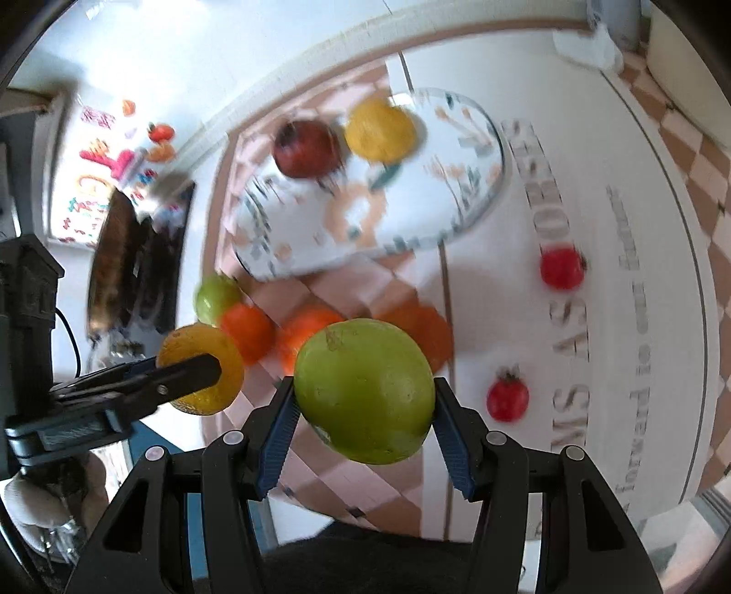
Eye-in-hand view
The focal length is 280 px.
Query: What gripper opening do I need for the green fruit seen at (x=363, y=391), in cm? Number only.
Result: 5.2
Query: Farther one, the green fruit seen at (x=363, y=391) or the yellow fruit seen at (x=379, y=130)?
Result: yellow fruit
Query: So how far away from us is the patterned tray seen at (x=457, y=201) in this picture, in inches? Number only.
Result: 7.5
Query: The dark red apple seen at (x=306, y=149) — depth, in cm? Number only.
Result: 20.9
